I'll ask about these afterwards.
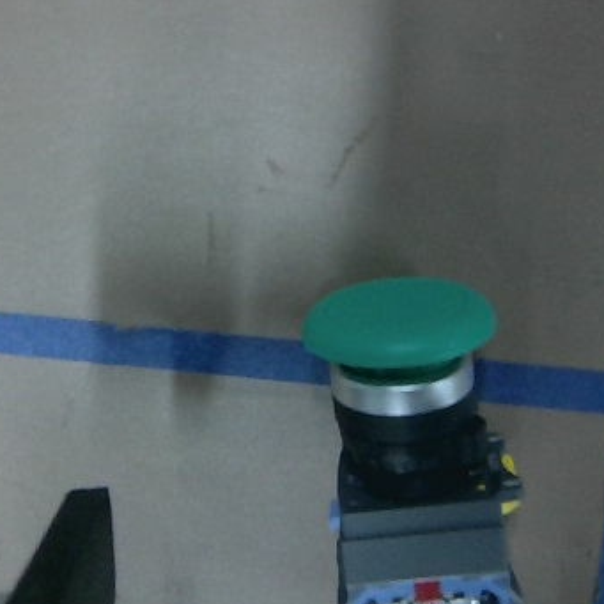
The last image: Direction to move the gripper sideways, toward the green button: right.
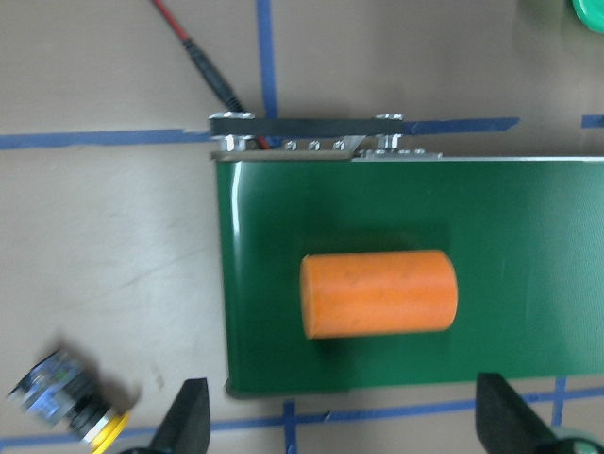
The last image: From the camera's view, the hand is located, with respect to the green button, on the left.
